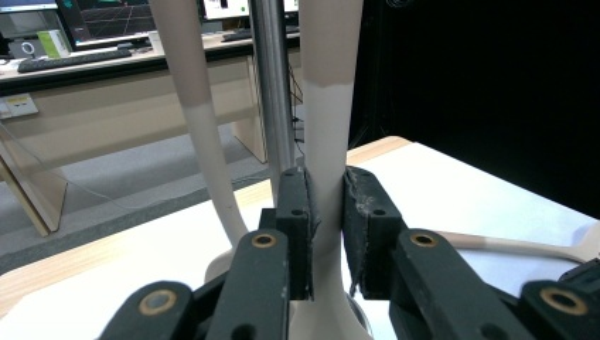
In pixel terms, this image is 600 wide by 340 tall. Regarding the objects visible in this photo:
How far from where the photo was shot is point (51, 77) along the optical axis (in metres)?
0.905

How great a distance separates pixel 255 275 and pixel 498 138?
4.345ft

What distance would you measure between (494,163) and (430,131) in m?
0.303

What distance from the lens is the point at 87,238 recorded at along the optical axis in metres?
1.559

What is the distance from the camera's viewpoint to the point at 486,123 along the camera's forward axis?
3.826 feet

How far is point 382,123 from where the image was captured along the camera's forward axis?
154.4 cm

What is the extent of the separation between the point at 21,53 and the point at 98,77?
1228 mm

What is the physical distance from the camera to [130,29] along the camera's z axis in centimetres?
174.6

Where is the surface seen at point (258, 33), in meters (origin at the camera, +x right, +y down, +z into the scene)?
(-0.021, -0.070, 0.157)

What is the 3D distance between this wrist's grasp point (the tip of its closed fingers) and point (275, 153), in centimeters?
8.7

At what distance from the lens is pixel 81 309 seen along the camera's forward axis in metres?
0.370

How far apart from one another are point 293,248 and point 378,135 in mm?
1538

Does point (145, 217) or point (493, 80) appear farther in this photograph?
point (145, 217)

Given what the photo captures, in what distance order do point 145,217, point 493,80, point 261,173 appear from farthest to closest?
point 261,173 → point 145,217 → point 493,80

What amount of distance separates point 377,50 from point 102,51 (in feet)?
4.936

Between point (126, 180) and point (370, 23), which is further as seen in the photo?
point (126, 180)

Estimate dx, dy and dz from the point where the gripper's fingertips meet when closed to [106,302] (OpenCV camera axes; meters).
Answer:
(-0.248, 0.156, 0.263)

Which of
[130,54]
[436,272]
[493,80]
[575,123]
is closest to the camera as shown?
[436,272]

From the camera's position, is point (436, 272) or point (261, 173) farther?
point (261, 173)

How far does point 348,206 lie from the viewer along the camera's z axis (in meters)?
0.094

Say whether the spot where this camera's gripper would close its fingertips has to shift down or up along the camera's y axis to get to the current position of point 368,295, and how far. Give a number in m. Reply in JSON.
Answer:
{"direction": "down", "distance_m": 0.027}

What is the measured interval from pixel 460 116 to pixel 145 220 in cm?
162.3

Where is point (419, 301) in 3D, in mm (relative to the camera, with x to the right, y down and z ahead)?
(24, 26, 60)

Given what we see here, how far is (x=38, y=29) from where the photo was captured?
14.570 feet

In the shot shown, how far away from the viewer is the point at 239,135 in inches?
91.88

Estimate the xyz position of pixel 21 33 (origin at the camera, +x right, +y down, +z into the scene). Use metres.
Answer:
(-3.997, -1.970, 4.397)

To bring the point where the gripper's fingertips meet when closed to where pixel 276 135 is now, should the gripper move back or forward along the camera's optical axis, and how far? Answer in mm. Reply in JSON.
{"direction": "forward", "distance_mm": 74}
